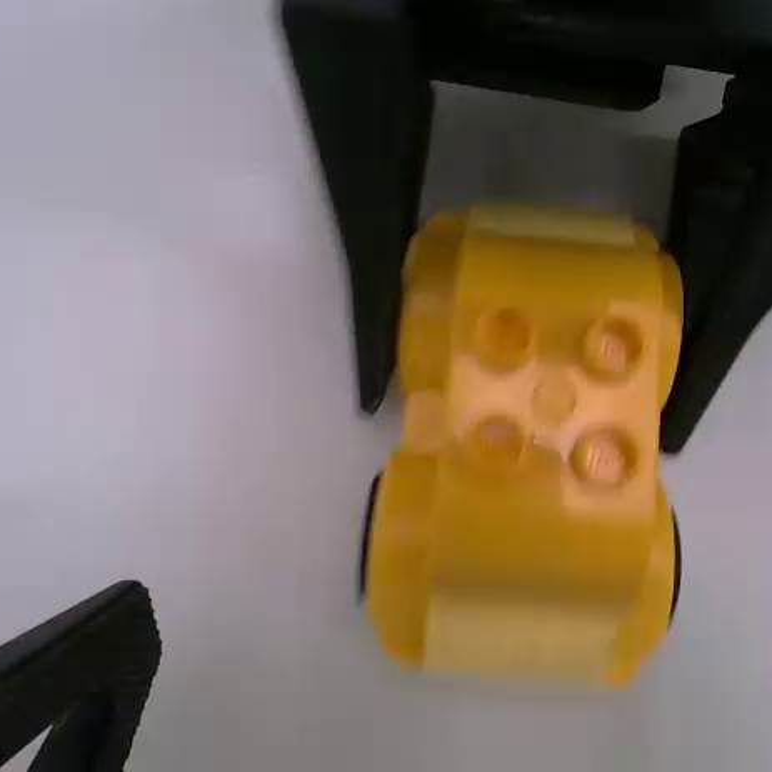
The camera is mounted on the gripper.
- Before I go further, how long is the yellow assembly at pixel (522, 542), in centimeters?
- Somewhere around 8.3 centimeters.
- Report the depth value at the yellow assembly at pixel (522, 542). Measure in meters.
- 0.096 meters.
